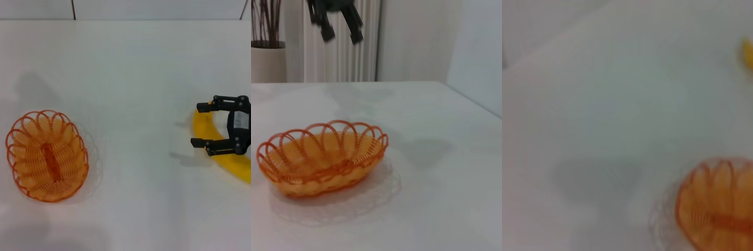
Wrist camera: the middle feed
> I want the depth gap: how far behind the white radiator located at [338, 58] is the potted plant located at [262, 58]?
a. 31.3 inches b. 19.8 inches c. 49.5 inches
b
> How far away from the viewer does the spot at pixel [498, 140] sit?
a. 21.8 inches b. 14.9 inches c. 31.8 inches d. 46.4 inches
a
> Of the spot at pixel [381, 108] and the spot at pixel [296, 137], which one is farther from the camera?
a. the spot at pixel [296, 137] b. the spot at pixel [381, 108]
b
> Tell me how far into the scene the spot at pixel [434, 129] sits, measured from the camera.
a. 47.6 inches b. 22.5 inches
b
